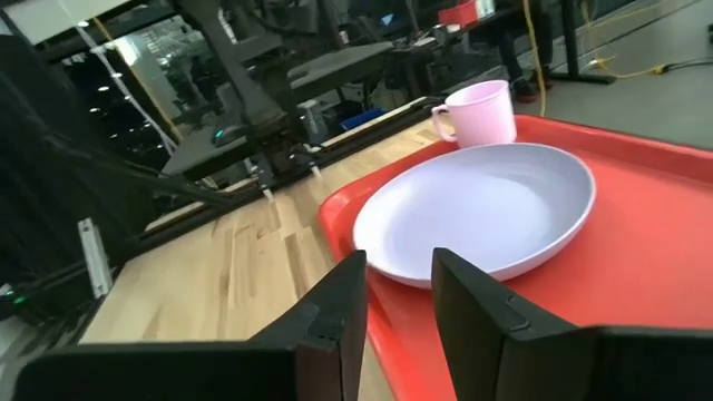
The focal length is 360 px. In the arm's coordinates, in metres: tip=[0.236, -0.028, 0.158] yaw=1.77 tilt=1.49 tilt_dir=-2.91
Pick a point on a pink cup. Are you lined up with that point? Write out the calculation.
Pink cup: at (479, 106)
Where the gripper would land, going straight down: below the picture
Gap right in the picture ~ 0.127 m
Gap up in the picture ~ 0.400 m
Picture right, in the arm's axes = (cos(yaw), sin(yaw)) = (cos(1.77), sin(1.77)) = (-0.198, 0.980)
Picture up, in the arm's axes = (-sin(yaw), cos(yaw)) = (-0.980, -0.198)
Move = gap right * picture right + gap up * picture up = 0.127 * (-0.198, 0.980) + 0.400 * (-0.980, -0.198) = (-0.417, 0.045) m
Target = tip + move = (0.236, -0.028) + (-0.417, 0.045) = (-0.181, 0.017) m
Distance to move = sqrt((-0.417)**2 + 0.045**2) = 0.419 m
Lined up (within 0.02 m)? 0.419 >= 0.02, so no
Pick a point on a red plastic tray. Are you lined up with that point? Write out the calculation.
Red plastic tray: at (630, 274)
Where the gripper would land, going straight down: below the picture
Gap right in the picture ~ 0.144 m
Gap up in the picture ~ 0.136 m
Picture right, in the arm's axes = (cos(yaw), sin(yaw)) = (cos(1.77), sin(1.77)) = (-0.198, 0.980)
Picture up, in the arm's axes = (-sin(yaw), cos(yaw)) = (-0.980, -0.198)
Move = gap right * picture right + gap up * picture up = 0.144 * (-0.198, 0.980) + 0.136 * (-0.980, -0.198) = (-0.162, 0.114) m
Target = tip + move = (0.236, -0.028) + (-0.162, 0.114) = (0.074, 0.086) m
Distance to move = sqrt((-0.162)**2 + 0.114**2) = 0.198 m
Lined up (within 0.02 m)? 0.198 >= 0.02, so no
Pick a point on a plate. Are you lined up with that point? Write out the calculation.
Plate: at (494, 202)
Where the gripper would land, going straight down: below the picture
Gap right in the picture ~ 0.089 m
Gap up in the picture ~ 0.291 m
Picture right, in the arm's axes = (cos(yaw), sin(yaw)) = (cos(1.77), sin(1.77)) = (-0.198, 0.980)
Picture up, in the arm's axes = (-sin(yaw), cos(yaw)) = (-0.980, -0.198)
Move = gap right * picture right + gap up * picture up = 0.089 * (-0.198, 0.980) + 0.291 * (-0.980, -0.198) = (-0.303, 0.030) m
Target = tip + move = (0.236, -0.028) + (-0.303, 0.030) = (-0.067, 0.002) m
Distance to move = sqrt((-0.303)**2 + 0.030**2) = 0.304 m
Lined up (within 0.02 m)? 0.304 >= 0.02, so no
